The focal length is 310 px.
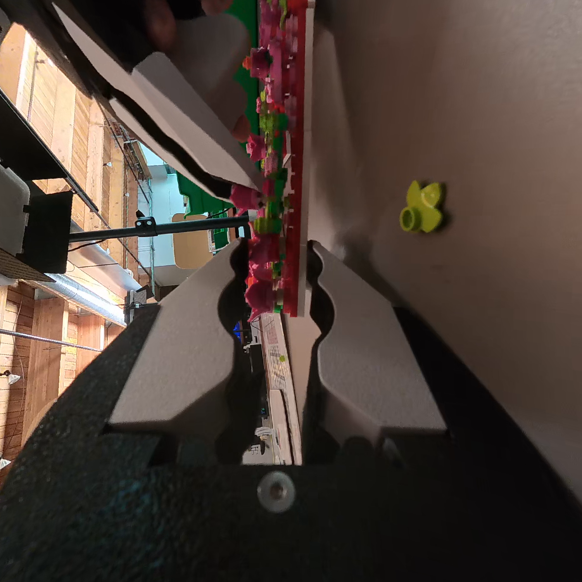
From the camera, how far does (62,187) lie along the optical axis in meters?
4.643

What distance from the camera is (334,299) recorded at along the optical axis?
0.098 m

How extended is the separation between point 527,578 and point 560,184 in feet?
0.189

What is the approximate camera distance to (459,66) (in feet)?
0.228

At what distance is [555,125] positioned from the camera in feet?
0.172

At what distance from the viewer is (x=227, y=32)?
12.8cm

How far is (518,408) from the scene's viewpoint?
67mm

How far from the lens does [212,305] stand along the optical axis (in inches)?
3.67

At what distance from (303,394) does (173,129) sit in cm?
22.5

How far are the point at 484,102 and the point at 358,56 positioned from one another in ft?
0.227

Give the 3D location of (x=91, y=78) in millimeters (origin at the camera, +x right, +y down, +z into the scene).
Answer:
(-103, -109, 148)

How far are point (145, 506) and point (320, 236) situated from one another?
0.500 ft

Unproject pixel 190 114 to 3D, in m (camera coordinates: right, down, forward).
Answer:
(-0.039, -0.069, 0.116)

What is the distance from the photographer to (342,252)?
150mm

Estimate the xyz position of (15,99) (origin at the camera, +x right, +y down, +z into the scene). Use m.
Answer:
(-3.453, -2.392, 3.569)

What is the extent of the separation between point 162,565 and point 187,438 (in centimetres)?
2.1

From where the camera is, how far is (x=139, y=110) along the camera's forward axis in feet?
0.488
